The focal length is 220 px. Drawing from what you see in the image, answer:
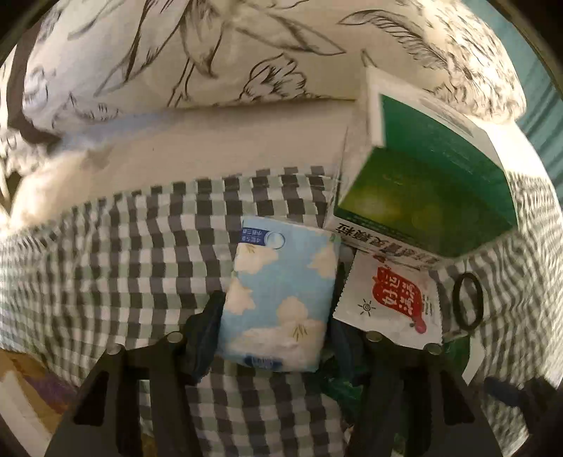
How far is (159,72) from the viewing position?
0.338ft

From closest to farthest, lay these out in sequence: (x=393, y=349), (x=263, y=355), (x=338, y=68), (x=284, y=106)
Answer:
(x=393, y=349) → (x=263, y=355) → (x=338, y=68) → (x=284, y=106)

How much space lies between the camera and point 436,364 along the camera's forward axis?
0.053 metres

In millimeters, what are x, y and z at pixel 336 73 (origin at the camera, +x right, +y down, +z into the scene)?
(48, -130, 130)

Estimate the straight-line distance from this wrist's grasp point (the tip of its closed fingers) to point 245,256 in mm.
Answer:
41

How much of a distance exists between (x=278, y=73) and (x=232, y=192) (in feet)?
0.322

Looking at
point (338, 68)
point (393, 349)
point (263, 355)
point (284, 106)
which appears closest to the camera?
point (393, 349)

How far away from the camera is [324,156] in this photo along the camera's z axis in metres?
0.145

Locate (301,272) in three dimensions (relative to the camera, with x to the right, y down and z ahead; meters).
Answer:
(0.012, 0.016, 0.100)

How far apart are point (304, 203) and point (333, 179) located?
0.028 meters

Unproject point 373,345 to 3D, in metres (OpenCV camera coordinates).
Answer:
(0.038, 0.042, 0.072)

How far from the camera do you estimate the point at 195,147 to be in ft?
0.484

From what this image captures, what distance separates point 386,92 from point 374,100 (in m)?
0.012

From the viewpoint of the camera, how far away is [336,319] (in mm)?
88

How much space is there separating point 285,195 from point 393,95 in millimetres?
86

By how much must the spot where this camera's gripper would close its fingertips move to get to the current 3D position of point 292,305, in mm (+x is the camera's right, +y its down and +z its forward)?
(8, -4, -35)

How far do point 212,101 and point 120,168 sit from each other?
0.096m

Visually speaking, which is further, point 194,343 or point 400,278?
point 400,278

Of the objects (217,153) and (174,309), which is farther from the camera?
(217,153)

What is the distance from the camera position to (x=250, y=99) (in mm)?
150

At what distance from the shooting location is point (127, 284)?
110 millimetres

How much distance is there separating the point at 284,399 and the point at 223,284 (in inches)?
2.86

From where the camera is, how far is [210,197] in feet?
0.430

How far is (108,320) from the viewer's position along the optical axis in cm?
10.0

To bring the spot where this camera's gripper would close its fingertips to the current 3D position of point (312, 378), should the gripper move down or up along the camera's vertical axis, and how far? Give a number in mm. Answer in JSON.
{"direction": "down", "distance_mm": 41}

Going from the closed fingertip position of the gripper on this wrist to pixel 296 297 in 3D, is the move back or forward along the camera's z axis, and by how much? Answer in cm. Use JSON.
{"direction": "back", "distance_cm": 3.4}

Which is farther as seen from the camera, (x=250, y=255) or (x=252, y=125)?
(x=252, y=125)
